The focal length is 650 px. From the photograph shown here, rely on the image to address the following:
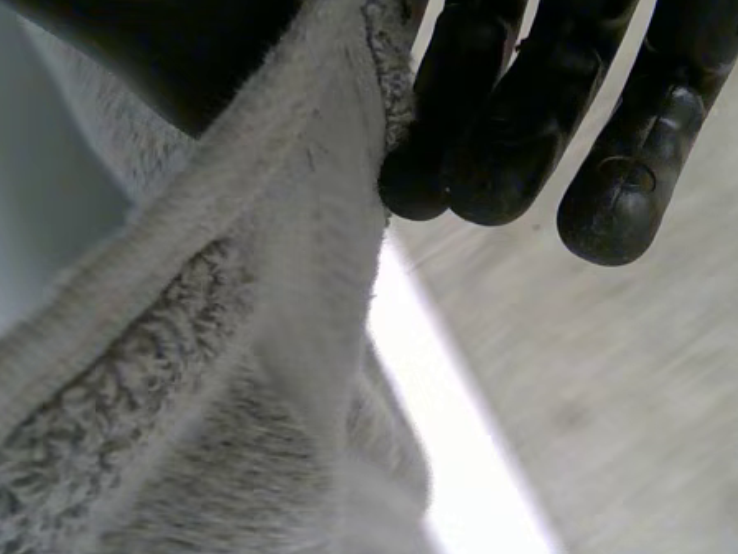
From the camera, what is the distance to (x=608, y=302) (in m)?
0.569

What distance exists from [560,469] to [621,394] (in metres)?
0.087

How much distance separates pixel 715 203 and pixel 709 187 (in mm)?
16

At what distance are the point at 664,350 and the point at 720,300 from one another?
6.1 cm

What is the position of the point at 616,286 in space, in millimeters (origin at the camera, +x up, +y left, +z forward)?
(-8, -221, 567)

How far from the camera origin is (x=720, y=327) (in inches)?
20.46

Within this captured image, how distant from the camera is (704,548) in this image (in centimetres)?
50.9

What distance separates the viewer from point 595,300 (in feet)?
1.888

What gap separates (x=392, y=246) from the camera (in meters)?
0.670

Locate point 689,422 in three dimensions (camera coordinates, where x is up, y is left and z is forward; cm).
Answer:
(-12.1, -26.7, 52.4)

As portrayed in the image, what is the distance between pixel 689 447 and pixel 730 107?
289 millimetres

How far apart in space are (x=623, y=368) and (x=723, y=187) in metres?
0.176

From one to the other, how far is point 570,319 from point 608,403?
81mm

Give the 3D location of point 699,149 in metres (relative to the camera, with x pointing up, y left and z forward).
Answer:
(0.110, -0.286, 0.543)

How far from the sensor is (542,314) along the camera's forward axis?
599 millimetres

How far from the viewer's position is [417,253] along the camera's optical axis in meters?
0.675

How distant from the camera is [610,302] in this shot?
1.865 feet

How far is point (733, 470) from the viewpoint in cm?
50.4
